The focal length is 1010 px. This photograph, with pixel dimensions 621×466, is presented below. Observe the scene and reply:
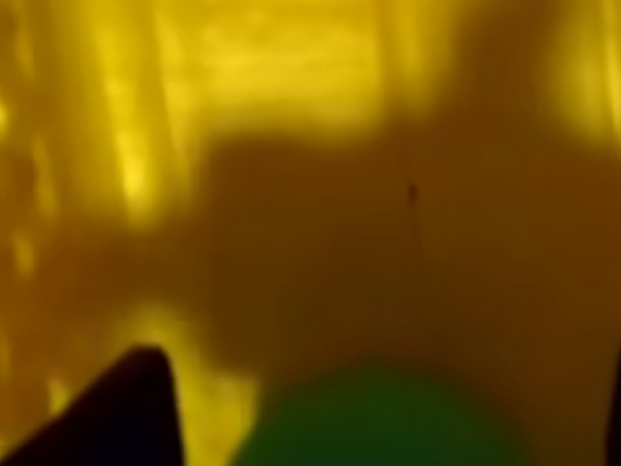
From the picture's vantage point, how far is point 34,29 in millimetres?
176

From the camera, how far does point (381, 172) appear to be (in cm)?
18.7

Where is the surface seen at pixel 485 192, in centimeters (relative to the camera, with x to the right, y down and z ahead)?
(3.2, -0.7, 18.5)

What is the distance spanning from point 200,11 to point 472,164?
0.191 ft

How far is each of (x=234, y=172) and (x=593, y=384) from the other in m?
0.08

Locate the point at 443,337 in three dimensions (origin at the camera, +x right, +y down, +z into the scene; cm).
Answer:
(2.5, 2.0, 19.1)

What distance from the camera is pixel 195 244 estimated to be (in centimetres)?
19.3

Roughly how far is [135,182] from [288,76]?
0.04m

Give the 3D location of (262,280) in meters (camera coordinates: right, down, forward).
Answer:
(-0.009, 0.009, 0.193)

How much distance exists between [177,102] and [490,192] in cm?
6.1

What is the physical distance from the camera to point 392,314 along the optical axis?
19.1cm

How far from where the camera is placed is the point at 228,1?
0.18 metres

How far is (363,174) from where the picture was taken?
7.37 inches

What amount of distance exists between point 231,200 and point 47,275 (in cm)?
3.8

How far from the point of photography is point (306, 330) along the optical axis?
0.636 ft

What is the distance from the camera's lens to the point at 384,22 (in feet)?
0.60

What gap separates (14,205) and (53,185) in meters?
0.01

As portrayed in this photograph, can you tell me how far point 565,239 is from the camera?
18.5cm
